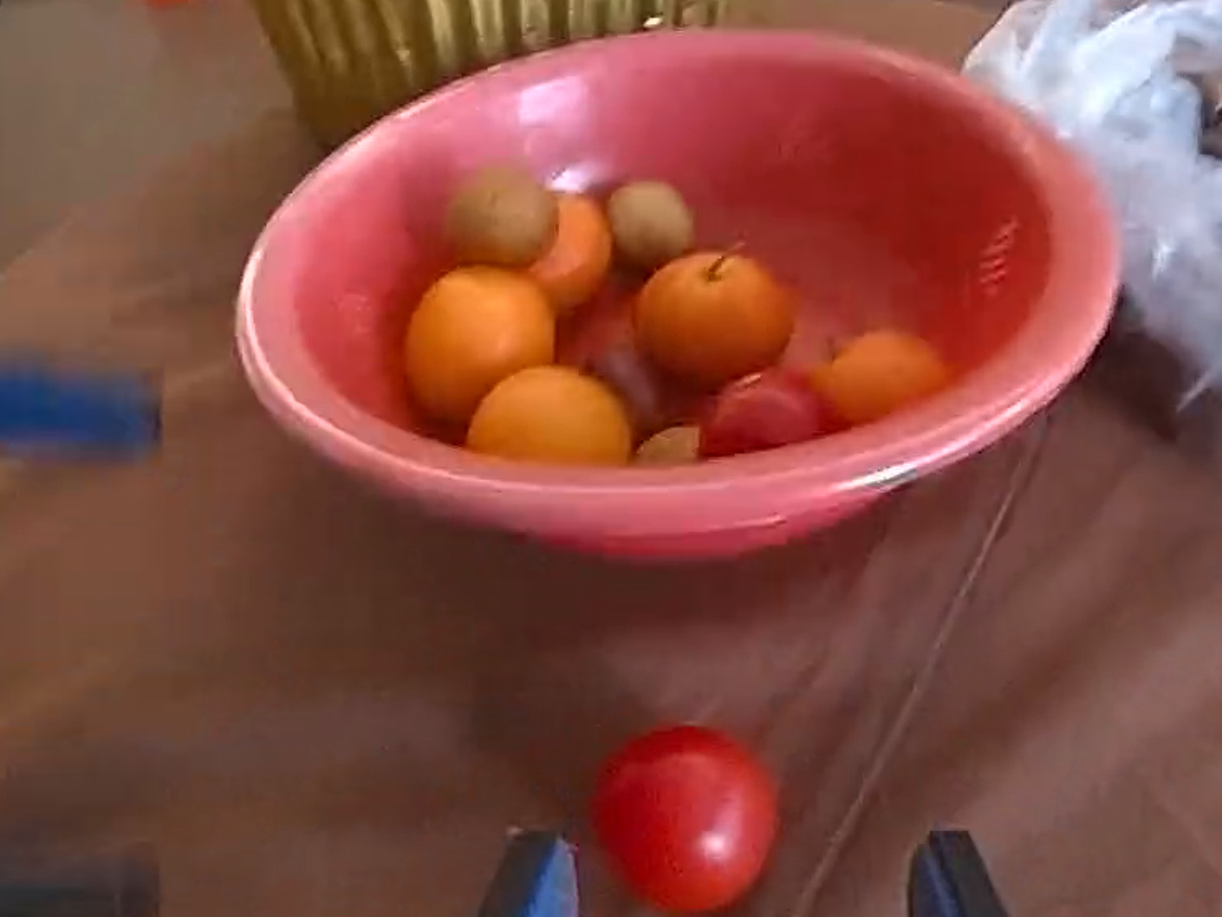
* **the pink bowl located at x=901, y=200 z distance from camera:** 25.1 centimeters
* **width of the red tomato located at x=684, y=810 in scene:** 2.9 centimeters
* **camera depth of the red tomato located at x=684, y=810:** 15.3 centimeters
